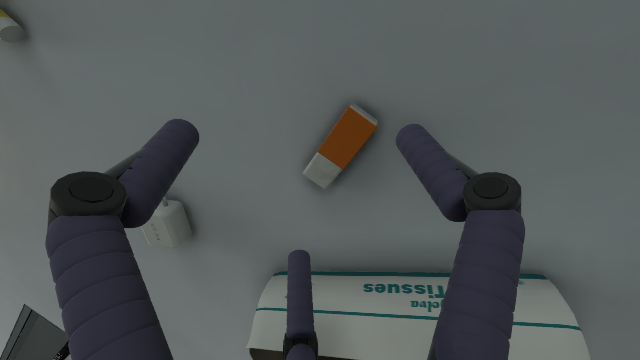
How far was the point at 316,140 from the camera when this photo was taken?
19.0 centimetres

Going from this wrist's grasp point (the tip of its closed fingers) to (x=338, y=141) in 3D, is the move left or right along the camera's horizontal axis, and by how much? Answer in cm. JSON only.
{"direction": "right", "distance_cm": 2.2}

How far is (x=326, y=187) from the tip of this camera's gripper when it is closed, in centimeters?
6.5

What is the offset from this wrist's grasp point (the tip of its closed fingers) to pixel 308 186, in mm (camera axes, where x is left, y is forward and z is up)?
(-1, 80, -2)

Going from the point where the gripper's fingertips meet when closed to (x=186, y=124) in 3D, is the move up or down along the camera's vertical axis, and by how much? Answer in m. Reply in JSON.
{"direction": "up", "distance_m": 0.025}

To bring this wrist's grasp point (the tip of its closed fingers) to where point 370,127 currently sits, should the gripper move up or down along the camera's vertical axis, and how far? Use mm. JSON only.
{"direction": "up", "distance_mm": 36}

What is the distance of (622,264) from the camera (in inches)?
7.03

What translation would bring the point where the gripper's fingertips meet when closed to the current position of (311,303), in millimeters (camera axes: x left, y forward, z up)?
(-5, 8, -62)

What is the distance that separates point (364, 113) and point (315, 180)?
0.059 meters

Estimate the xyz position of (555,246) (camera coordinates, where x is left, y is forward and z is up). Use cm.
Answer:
(-16.7, 18.4, -4.7)

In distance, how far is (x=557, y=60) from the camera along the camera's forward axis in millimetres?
138

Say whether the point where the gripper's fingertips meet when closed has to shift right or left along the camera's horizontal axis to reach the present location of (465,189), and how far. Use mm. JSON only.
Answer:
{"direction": "right", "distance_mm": 52}

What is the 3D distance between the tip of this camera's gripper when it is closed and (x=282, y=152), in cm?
7.8

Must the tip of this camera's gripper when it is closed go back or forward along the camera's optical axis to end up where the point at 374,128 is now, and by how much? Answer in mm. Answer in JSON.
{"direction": "forward", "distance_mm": 35}

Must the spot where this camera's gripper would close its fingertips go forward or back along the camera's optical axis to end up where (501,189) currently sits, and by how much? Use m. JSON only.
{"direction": "back", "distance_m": 0.060}

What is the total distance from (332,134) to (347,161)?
0.021 metres

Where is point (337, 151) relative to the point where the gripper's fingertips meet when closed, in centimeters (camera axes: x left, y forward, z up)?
(-2.2, 4.8, 2.2)

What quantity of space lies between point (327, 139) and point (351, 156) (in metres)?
0.020

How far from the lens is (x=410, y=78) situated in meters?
0.158

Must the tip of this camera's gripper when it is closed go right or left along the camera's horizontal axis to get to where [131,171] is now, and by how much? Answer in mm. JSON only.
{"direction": "left", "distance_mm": 44}
